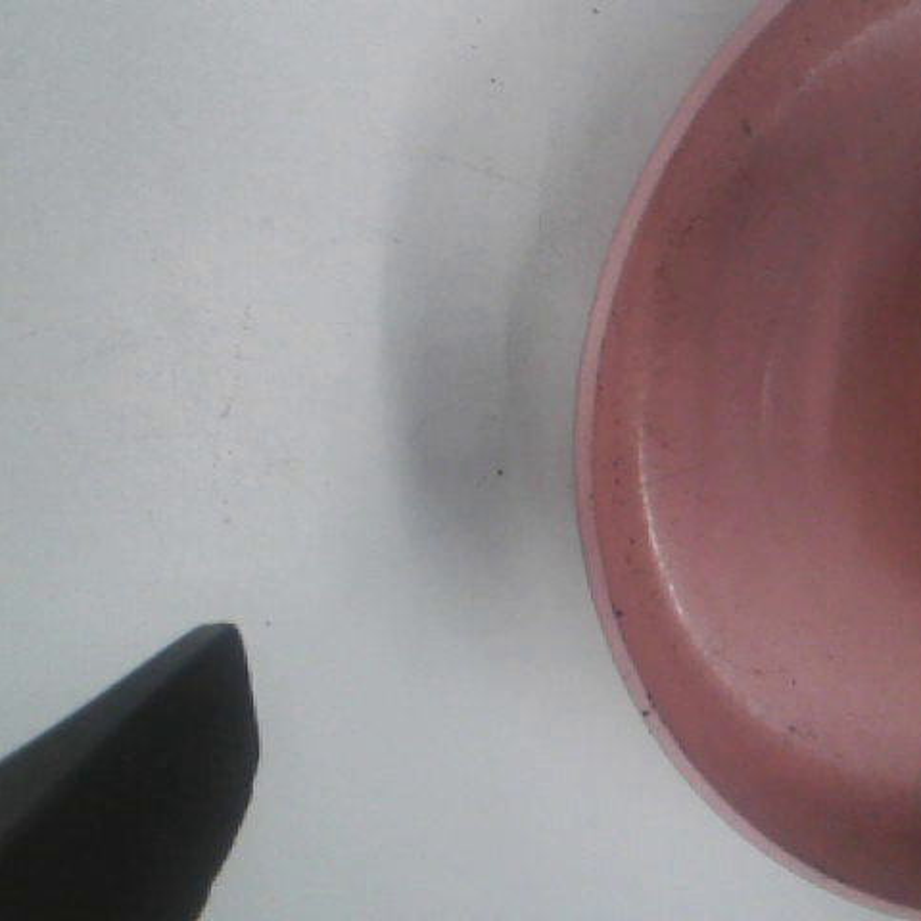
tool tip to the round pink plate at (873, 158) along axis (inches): 4
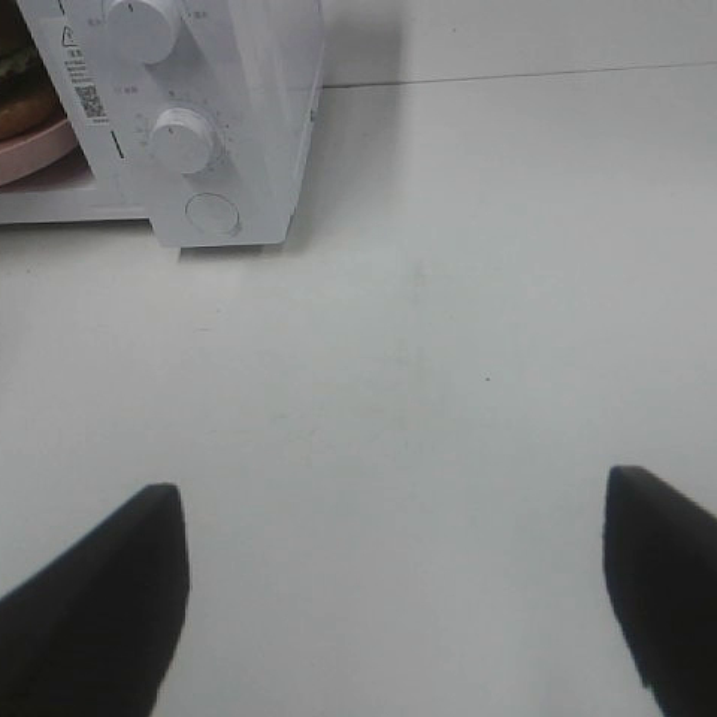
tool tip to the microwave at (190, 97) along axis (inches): 15
